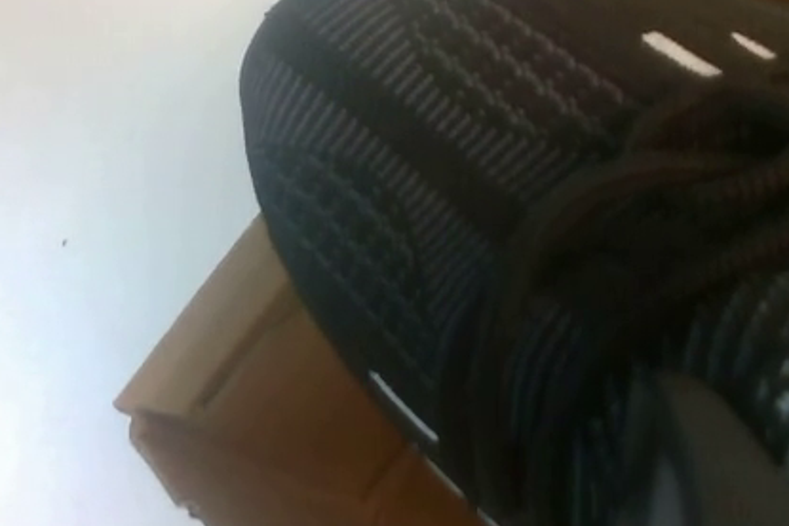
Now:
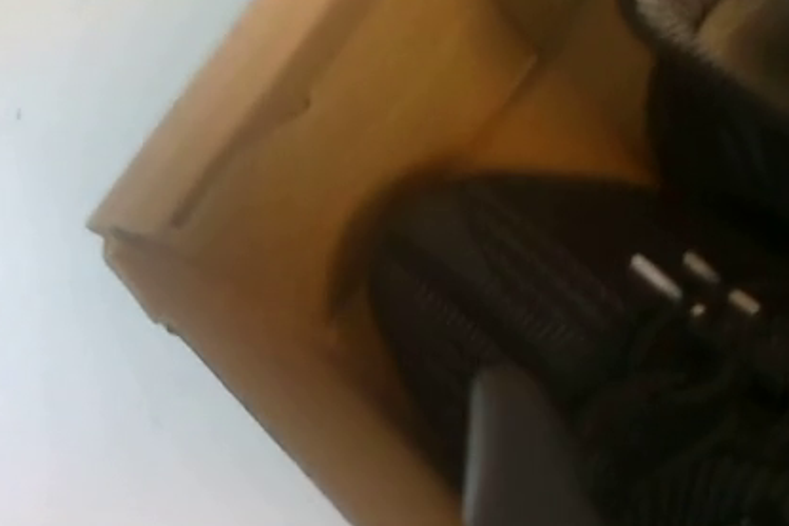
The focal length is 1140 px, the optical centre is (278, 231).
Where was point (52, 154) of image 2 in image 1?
[93, 281]
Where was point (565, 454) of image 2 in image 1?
on the gripper
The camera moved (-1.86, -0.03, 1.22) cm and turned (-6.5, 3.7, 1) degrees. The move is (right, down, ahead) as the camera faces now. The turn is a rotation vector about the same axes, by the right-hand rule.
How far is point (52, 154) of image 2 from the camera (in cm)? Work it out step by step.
Same point in image 1: (93, 281)
Lens distortion: small
Corrected for the turn = (93, 281) rotated by (6.5, -3.7, -1) degrees = (16, 155)
Disparity in x = 16 - 52 = -36 px
Pixels from centre = 16 - 278 = -262 px
Depth = (focal length * move right - pixels from centre * move ahead) / disparity = (1140 * (-1.86) - (-262) * 1.22) / (-36) = (-2120.4 - (-319.64)) / (-36) = -1800.76 / (-36) = 50.0 cm
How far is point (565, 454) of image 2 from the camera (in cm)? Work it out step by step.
Same point in image 1: it moves with the camera, so can't triangulate
Estimated depth ~ 9.9 cm
